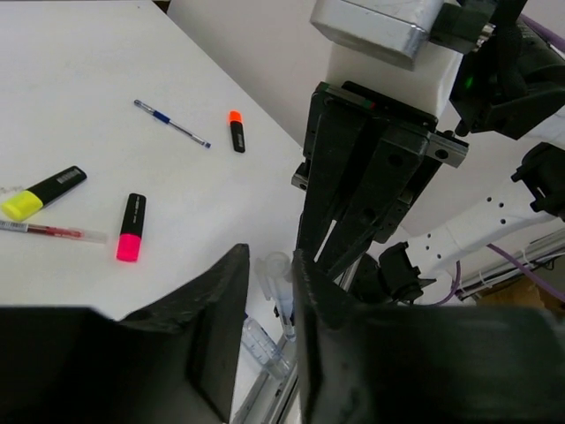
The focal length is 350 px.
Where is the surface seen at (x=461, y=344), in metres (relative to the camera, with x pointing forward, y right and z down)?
(0.031, 0.016, 0.012)

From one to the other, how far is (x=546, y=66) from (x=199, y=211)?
1.509 feet

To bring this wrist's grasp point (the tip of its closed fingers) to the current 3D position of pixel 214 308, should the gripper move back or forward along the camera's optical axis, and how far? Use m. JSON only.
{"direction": "back", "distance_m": 0.069}

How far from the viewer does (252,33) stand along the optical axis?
81.1cm

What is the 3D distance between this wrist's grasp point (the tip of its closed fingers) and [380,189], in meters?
0.07

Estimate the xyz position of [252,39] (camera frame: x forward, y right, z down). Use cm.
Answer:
(81.8, -7.0, -41.7)

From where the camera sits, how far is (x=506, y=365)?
0.099 ft

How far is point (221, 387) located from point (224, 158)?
600 mm

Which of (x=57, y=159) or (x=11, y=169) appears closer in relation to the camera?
(x=11, y=169)

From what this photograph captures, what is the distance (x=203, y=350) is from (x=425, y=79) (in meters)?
0.14

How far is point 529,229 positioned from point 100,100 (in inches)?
35.39

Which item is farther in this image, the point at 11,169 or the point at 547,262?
the point at 547,262

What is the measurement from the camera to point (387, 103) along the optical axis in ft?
0.55

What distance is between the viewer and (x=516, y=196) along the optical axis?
44.8cm

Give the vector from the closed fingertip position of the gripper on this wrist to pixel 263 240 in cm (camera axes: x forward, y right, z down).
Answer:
(45.1, -2.7, 2.8)

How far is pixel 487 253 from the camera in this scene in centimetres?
84.9

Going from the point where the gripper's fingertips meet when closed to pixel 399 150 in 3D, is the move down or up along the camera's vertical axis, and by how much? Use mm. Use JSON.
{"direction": "up", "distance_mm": 46}

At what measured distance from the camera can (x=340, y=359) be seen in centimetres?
3.6

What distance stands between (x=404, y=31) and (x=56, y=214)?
1.478 ft

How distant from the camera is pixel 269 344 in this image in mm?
470

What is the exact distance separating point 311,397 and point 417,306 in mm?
40

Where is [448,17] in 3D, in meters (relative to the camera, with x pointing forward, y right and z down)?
(0.118, 0.057, -0.068)

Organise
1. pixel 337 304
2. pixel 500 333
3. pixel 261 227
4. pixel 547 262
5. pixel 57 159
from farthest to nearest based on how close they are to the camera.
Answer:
pixel 547 262 > pixel 261 227 > pixel 57 159 > pixel 337 304 > pixel 500 333

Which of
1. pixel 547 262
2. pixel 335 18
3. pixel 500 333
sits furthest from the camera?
pixel 547 262

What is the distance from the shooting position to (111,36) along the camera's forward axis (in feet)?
2.18

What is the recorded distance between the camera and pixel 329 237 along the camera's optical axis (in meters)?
0.19

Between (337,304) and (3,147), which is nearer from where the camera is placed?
(337,304)
